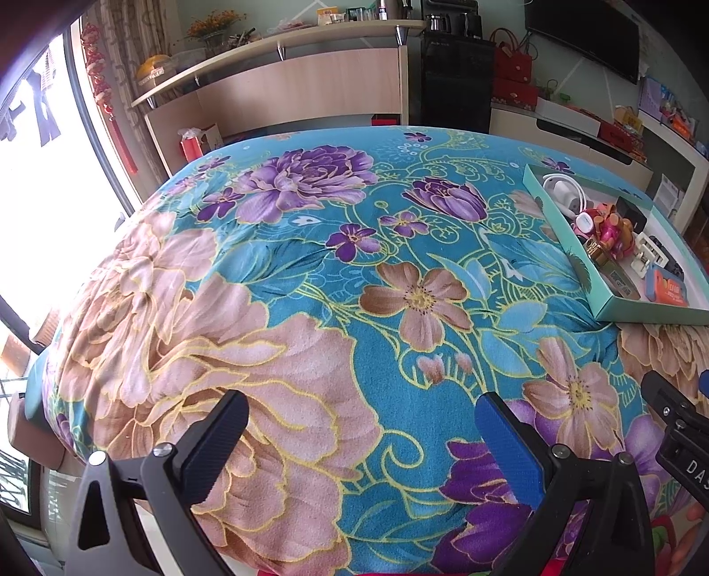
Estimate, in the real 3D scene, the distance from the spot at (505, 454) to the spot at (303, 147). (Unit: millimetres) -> 467 millimetres
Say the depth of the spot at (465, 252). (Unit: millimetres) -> 210 millimetres
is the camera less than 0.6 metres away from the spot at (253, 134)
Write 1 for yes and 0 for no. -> 0
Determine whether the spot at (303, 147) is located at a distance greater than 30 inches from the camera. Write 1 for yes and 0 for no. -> 0
